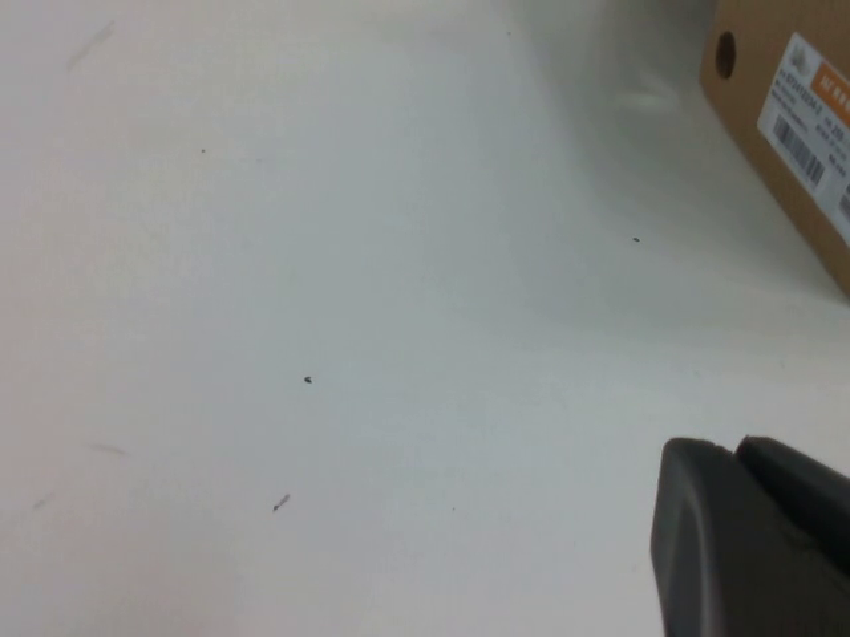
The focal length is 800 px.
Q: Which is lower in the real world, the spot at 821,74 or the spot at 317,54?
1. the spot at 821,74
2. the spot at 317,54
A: 2.
